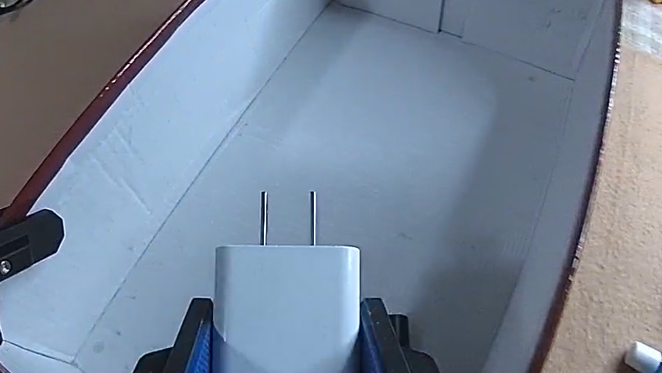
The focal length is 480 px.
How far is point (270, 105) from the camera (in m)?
0.295
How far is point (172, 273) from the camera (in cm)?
24.9
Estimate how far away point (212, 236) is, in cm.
25.7
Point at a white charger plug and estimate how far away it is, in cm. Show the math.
Location: (284, 302)
Opposite edges: (214, 315), (359, 318)
Size in pixels = sqrt((359 - 214)**2 + (318 - 315)**2) = 145 px
Physical size ~ 3.4 cm
Depth = focal length * physical size / size in pixels = 480 * 3.4 / 145 = 11.3 cm
